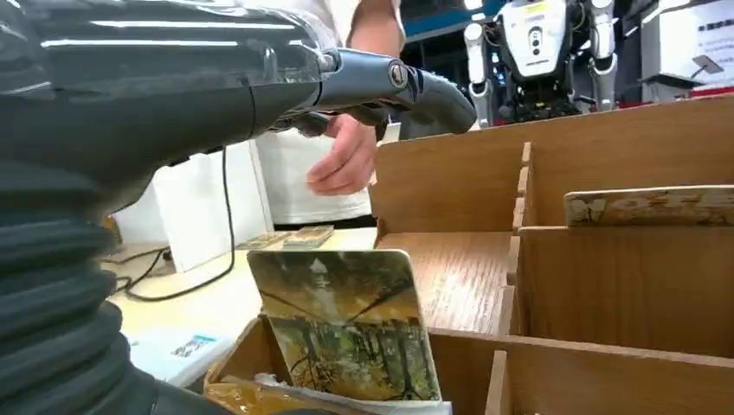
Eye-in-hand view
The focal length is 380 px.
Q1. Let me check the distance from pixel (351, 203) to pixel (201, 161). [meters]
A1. 0.27 meters

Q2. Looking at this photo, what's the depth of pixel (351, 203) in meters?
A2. 0.70 meters

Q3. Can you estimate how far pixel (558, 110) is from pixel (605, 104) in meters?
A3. 0.21 meters

